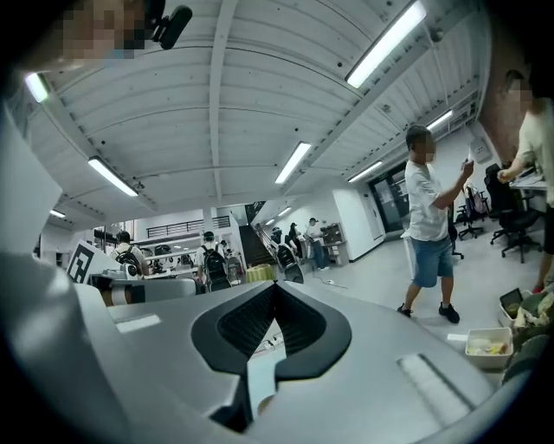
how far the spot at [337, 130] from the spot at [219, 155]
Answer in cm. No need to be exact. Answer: My estimate is 217 cm.
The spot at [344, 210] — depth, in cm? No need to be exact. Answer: About 400 cm.
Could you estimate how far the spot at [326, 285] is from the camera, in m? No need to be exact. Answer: About 2.65 m.
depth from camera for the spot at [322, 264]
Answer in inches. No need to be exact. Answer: Maybe 153 in.
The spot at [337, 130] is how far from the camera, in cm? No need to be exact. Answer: It's about 200 cm away.
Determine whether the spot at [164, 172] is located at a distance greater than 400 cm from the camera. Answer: Nope
